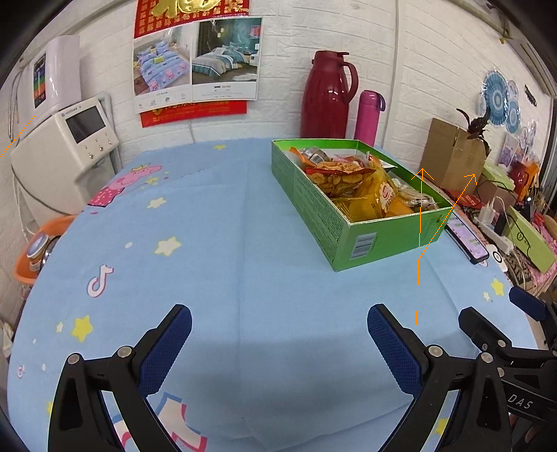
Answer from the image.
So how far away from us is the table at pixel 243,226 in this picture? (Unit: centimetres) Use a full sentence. The estimated depth of the table at pixel 243,226 from the camera is 29.8 cm.
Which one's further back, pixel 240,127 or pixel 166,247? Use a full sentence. Checking pixel 240,127 against pixel 166,247, the farther from the camera turns out to be pixel 240,127.
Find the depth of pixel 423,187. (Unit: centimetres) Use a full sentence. The distance from the camera to pixel 423,187 is 29.4 cm.
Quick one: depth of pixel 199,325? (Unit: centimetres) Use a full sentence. Pixel 199,325 sits 18.8 cm from the camera.
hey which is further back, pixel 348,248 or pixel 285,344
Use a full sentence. Of the two, pixel 348,248 and pixel 285,344, the farther is pixel 348,248.
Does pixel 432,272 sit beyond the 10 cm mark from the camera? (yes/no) Yes.
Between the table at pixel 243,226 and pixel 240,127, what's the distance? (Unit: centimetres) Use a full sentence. Between the table at pixel 243,226 and pixel 240,127, the distance is 46.5 cm.
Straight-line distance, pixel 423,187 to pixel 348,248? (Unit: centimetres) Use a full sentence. From pixel 423,187 to pixel 348,248 it is 21.2 cm.
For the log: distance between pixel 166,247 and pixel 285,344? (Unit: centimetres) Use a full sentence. The actual distance between pixel 166,247 and pixel 285,344 is close to 20.0 cm.
